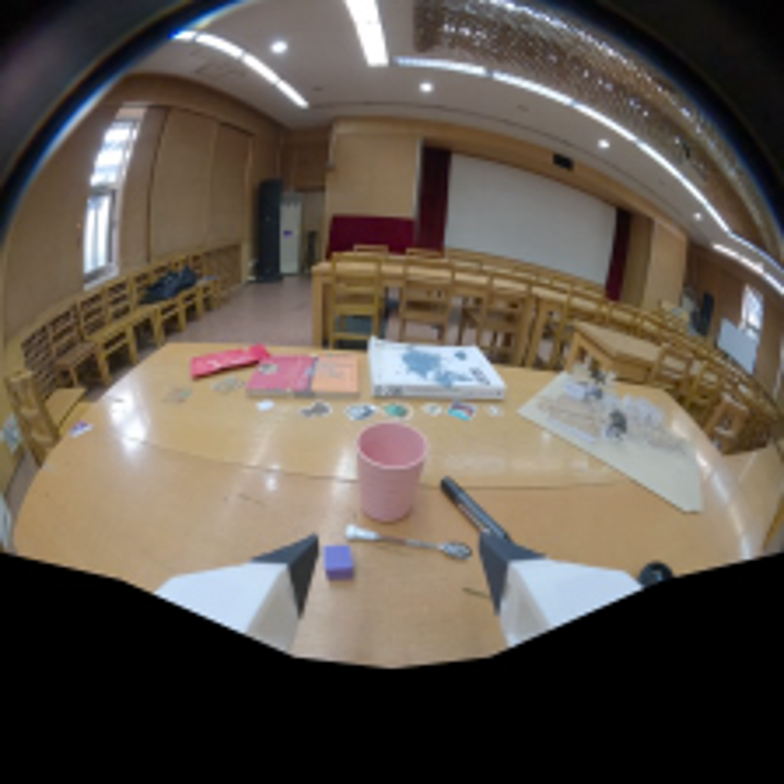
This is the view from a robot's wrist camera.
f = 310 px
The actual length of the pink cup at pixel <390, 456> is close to 115 millimetres.
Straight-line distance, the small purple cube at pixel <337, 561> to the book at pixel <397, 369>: 437 millimetres.
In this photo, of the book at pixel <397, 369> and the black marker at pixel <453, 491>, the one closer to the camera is the black marker.
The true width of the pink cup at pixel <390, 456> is 67 millimetres.
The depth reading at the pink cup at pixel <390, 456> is 384 millimetres.
